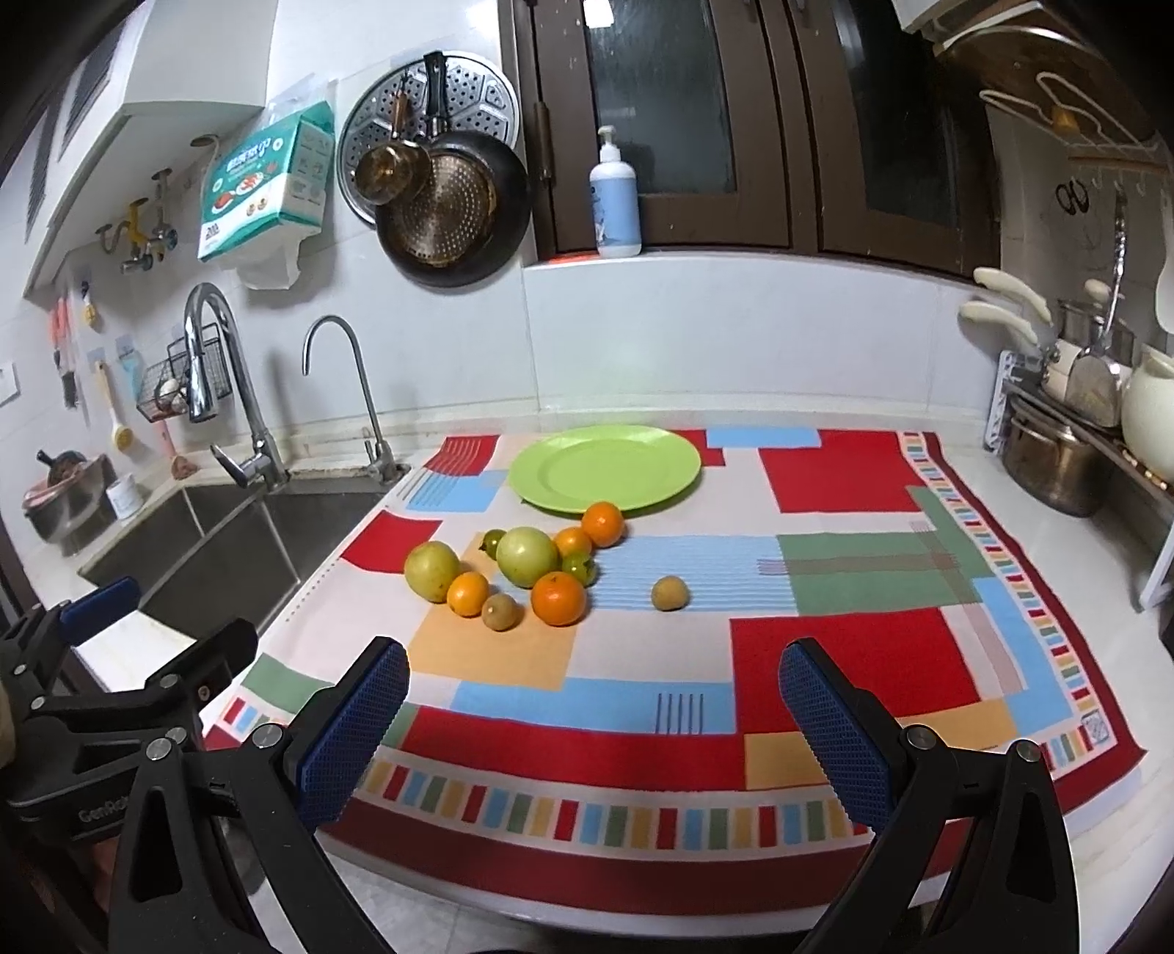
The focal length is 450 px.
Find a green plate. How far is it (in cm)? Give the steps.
Position in the image: (604, 467)
Edges: (507, 472), (702, 467)
Size in the image = sqrt((702 - 507)**2 + (472 - 467)**2) = 195 px
Actual size ~ 22.3 cm
Distance from the camera = focal length * actual size / size in the image = 450 * 22.3 / 195 = 51.5 cm
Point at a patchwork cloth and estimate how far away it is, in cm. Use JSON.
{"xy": [866, 661], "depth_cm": 26.4}
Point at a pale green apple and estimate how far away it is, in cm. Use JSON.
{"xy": [527, 556], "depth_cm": 35.4}
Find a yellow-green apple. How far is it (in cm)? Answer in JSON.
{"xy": [431, 571], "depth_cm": 34.5}
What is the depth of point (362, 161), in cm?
38.6
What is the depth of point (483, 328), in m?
0.59
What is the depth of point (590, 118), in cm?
46.3
